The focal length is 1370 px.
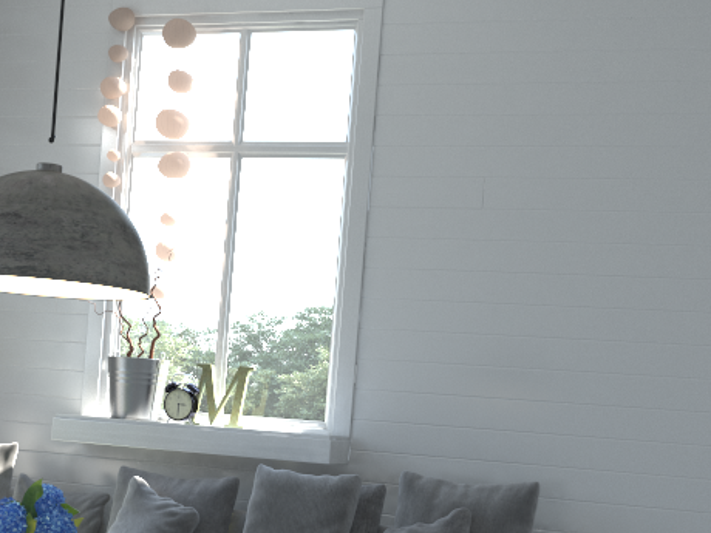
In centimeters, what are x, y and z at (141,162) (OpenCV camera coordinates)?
(-112, -54, 723)

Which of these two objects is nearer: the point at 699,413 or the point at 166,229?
the point at 699,413

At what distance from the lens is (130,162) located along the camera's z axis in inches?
285

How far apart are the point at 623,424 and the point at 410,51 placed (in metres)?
2.06

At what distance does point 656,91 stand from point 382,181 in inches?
52.3

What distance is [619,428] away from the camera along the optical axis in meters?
6.24

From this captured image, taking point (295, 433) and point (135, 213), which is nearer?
point (295, 433)

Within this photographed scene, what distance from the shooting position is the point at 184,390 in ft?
21.8

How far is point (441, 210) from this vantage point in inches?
261

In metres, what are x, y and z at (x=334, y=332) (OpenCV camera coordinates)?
(-0.10, 0.33, 6.76)

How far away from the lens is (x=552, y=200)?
6.48 meters

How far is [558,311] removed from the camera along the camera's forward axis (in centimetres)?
640

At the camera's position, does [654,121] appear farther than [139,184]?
No

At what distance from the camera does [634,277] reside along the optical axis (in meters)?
6.32

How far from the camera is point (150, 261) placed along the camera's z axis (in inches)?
281

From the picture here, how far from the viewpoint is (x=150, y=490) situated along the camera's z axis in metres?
6.28

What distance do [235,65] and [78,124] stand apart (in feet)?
2.97

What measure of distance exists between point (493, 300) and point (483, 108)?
2.99 ft

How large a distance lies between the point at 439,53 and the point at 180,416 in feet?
7.05

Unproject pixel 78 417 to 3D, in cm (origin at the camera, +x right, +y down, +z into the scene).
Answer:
(-139, 75, 676)

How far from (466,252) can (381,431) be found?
95cm
